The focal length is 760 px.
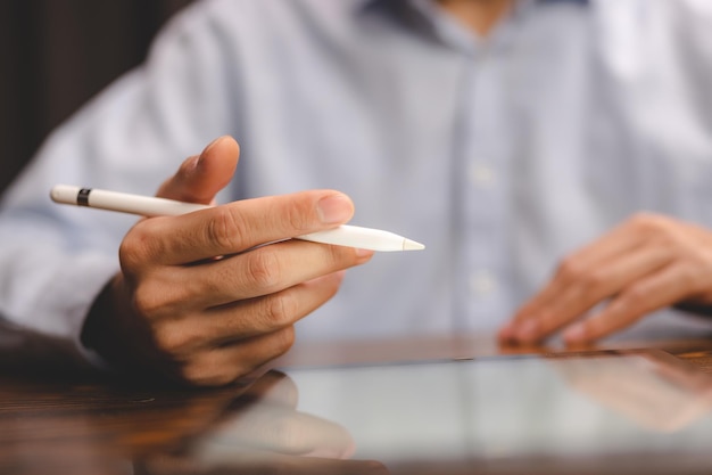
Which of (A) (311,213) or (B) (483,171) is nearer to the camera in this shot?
(A) (311,213)

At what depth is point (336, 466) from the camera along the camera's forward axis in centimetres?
24

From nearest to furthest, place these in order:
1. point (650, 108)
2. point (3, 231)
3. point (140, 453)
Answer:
point (140, 453)
point (3, 231)
point (650, 108)

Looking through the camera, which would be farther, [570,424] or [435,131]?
[435,131]

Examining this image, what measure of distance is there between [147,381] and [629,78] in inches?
28.5

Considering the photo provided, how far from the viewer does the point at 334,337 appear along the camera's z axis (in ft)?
2.69

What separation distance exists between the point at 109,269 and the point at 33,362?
0.08m

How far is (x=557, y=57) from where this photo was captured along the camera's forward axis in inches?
37.4

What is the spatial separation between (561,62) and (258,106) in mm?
384

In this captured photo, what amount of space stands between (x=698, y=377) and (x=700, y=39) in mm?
710

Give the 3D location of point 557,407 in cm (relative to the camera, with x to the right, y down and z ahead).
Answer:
(8, 7, 32)

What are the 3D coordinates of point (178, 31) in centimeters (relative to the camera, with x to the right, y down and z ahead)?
(-24, -28, 103)

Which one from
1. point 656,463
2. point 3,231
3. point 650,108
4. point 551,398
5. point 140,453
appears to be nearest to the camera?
point 656,463

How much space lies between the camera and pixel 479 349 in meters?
0.55

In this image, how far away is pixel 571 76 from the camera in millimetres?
949

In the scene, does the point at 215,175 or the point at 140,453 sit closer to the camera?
the point at 140,453

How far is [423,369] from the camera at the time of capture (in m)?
0.43

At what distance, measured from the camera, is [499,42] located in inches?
37.4

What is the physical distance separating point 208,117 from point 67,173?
0.18m

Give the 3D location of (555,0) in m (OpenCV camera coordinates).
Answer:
(0.26, -0.30, 0.98)

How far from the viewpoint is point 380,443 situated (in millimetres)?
268

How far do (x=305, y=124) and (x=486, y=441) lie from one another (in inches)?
29.2

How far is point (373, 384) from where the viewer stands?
39 cm
